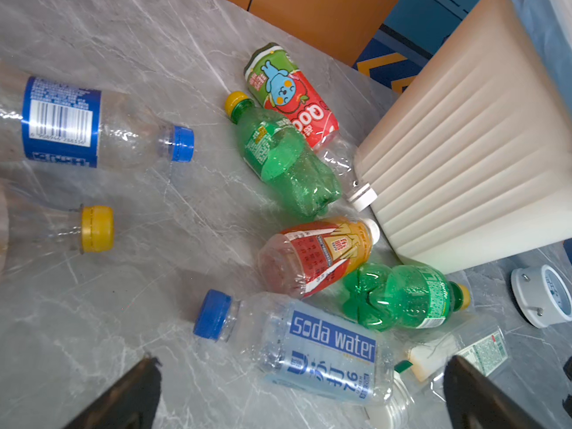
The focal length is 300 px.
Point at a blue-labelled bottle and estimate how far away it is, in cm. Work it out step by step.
Pixel: (312, 352)
Endpoints: (200, 311), (392, 379)
Span in pixels = sqrt((392 - 200)**2 + (379 - 311)**2) = 204 px
True span ~ 16.0 cm
Depth = focal length * true span / span in pixels = 300 * 16.0 / 204 = 23.5 cm
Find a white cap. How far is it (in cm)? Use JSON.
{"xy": [376, 229], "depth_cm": 32.7}
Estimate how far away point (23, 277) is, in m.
0.202
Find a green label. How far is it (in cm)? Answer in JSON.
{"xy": [259, 143], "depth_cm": 29.5}
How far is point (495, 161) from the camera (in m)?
0.255
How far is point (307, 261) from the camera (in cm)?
24.4
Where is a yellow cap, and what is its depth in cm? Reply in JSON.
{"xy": [98, 220], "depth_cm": 19.8}
